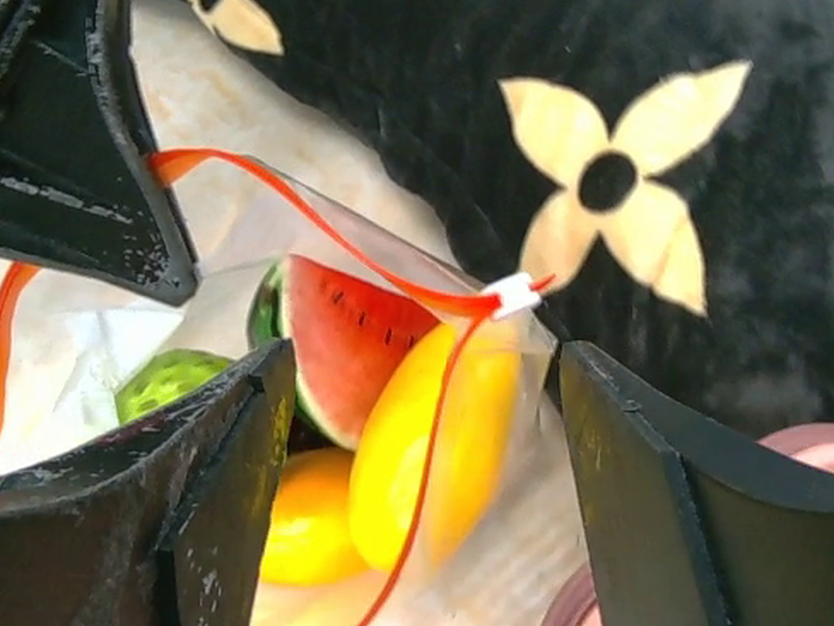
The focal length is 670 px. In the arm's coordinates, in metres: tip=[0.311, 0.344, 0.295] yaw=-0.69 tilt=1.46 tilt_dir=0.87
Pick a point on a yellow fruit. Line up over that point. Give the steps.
Yellow fruit: at (306, 553)
Spot straight below the gripper: (392, 502)
Error right in the image ≈ -0.034 m
Error up in the image ≈ -0.012 m
Image right, in the arm's axes = (cos(yaw), sin(yaw)) = (cos(-0.69), sin(-0.69)) = (0.771, -0.637)
Image up, in the arm's axes = (-sin(yaw), cos(yaw)) = (0.637, 0.771)
Move = error right * image right + error up * image up = -0.034 * (0.771, -0.637) + (-0.012) * (0.637, 0.771) = (-0.034, 0.012) m
Target = tip + move = (0.311, 0.344) + (-0.034, 0.012) = (0.277, 0.356) m
Length of the move = sqrt((-0.034)^2 + 0.012^2) = 0.036 m
Lined up already (within 0.02 m)? 0.036 >= 0.02, so no
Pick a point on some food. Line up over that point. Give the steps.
Food: at (175, 373)
Spot straight below the gripper: (392, 502)
Error right in the image ≈ -0.086 m
Error up in the image ≈ 0.039 m
Image right, in the arm's axes = (cos(yaw), sin(yaw)) = (cos(-0.69), sin(-0.69)) = (0.771, -0.637)
Image up, in the arm's axes = (-sin(yaw), cos(yaw)) = (0.637, 0.771)
Move = error right * image right + error up * image up = -0.086 * (0.771, -0.637) + 0.039 * (0.637, 0.771) = (-0.041, 0.085) m
Target = tip + move = (0.311, 0.344) + (-0.041, 0.085) = (0.270, 0.429) m
Length of the move = sqrt((-0.041)^2 + 0.085^2) = 0.094 m
Lined up already (within 0.02 m)? 0.094 >= 0.02, so no
